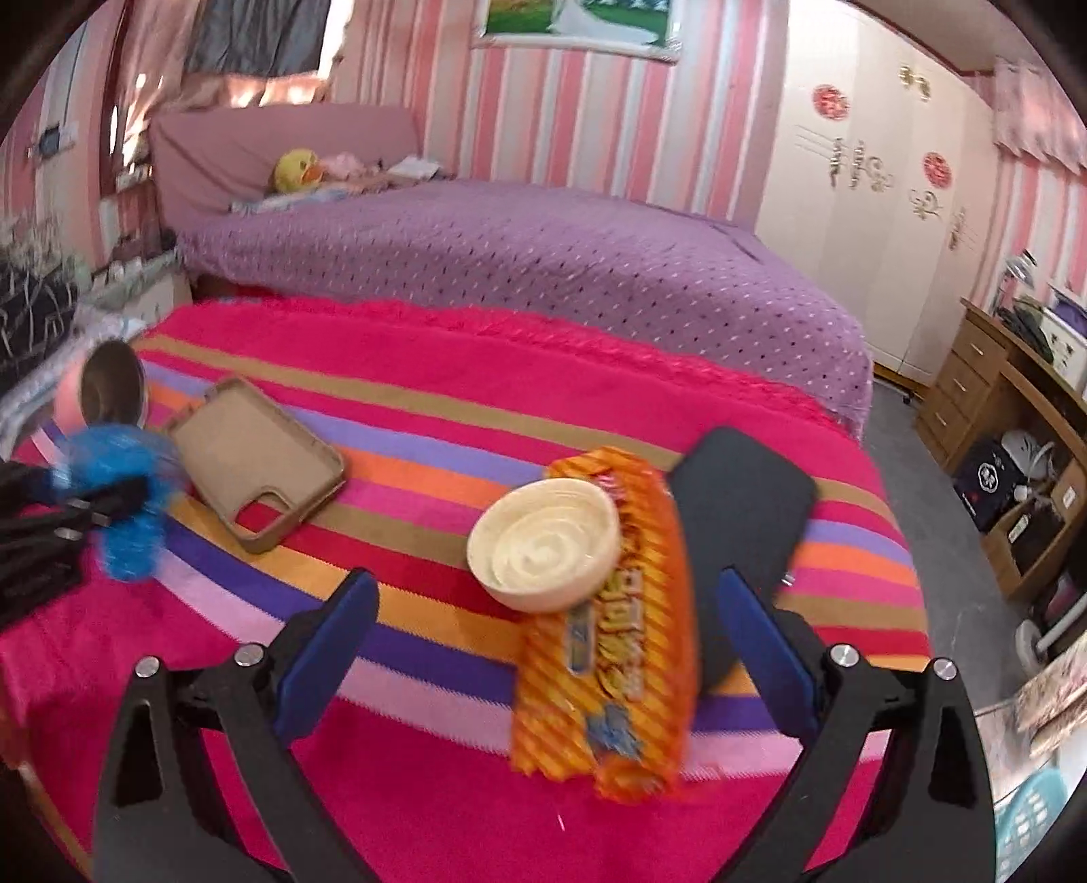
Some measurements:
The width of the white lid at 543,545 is 6.0 centimetres.
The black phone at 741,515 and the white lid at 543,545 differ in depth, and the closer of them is the white lid.
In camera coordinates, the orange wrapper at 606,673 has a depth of 13.1 centimetres.
